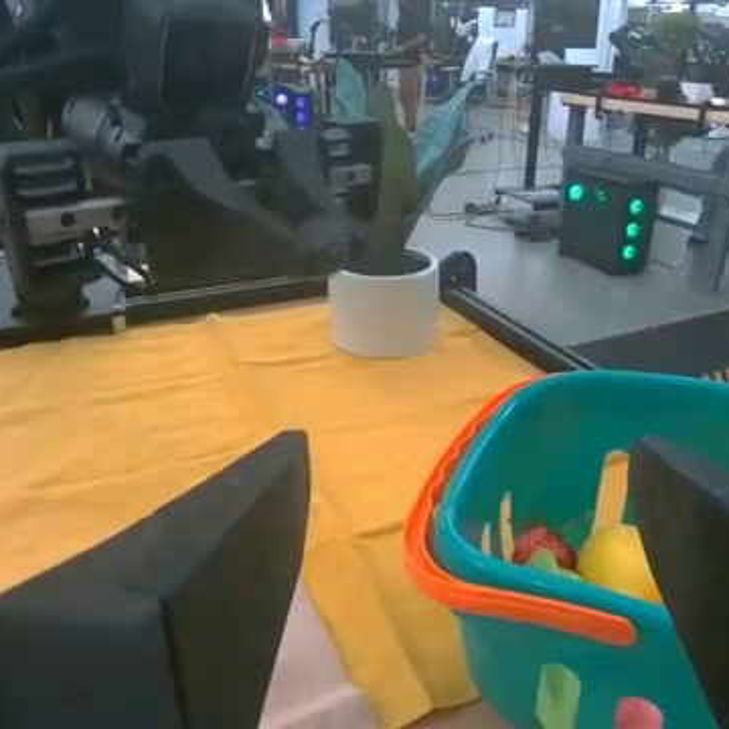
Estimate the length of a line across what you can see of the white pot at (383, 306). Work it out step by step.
Real span ≈ 9.4 cm
Edge pixels: (329, 303), (438, 303)
Span in pixels = 438 − 329 = 109 px
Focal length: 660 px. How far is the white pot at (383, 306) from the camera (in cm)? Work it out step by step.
Distance from the camera = focal length × real span / span in pixels = 660 × 9.4 / 109 = 56.9 cm
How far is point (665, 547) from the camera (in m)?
0.094
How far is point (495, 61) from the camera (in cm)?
457.7
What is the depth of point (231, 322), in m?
0.632
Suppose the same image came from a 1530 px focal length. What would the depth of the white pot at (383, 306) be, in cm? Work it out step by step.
Distance from the camera = focal length × real span / span in pixels = 1530 × 9.4 / 109 = 131.9 cm
